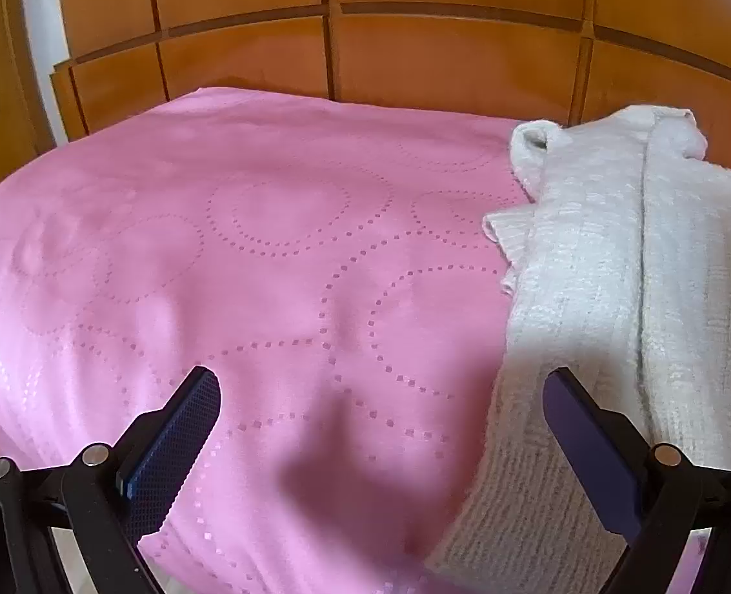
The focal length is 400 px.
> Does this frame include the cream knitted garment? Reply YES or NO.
YES
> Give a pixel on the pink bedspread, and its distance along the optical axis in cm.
(228,257), 26.4 centimetres
